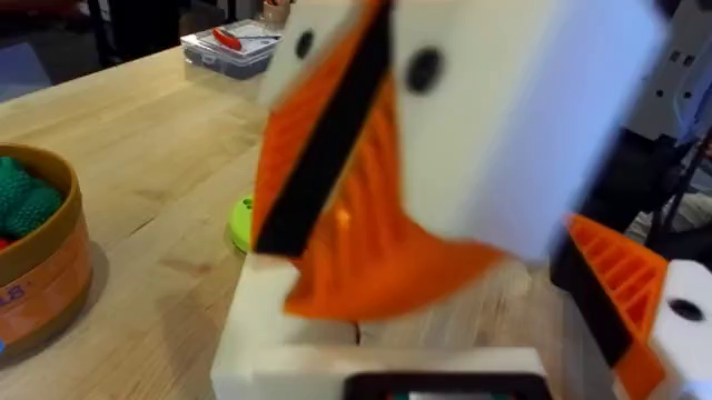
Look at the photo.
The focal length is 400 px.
What distance separates the bucket at pixel (39, 267) from the camera? Tell me briefly.

The bucket at pixel (39, 267) has a depth from the camera of 25 cm.

Find which of pixel (204, 182) and pixel (94, 220) lies farther from the camera. Tell me briefly.

Comparing pixel (94, 220) and pixel (204, 182), the more distant object is pixel (204, 182).

Give the depth of pixel (515, 298) relative to the camera. Tell me briefly.

Pixel (515, 298) lies at roughly 39 cm from the camera.

From the bucket at pixel (39, 267), how far is pixel (248, 91)? Tell me briefly.

The vector from the bucket at pixel (39, 267) to pixel (248, 91) has a length of 47 cm.

